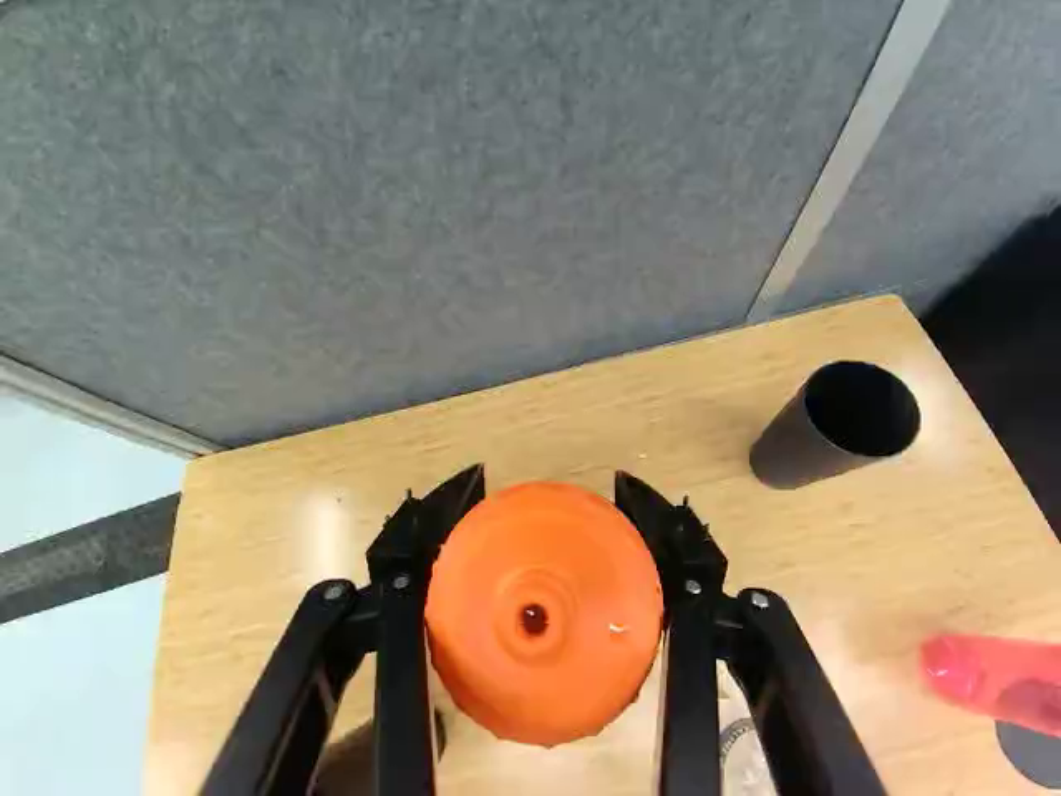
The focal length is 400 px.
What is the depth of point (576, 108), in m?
0.29
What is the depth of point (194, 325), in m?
0.40
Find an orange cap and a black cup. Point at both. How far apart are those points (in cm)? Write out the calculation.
Orange cap: pixel (542, 596), depth ≈ 11.0 cm
Black cup: pixel (852, 415), depth ≈ 39.0 cm
Difference across the image ≈ 31.0 cm
Depth difference = 39.0 − 11.0 = 28.0 cm
Total distance = √(difference across the image² + depth difference²) = √(31.0² + 28.0²) = 41.8 cm
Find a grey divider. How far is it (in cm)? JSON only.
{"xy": [285, 214], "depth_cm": 31.9}
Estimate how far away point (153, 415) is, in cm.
52.0
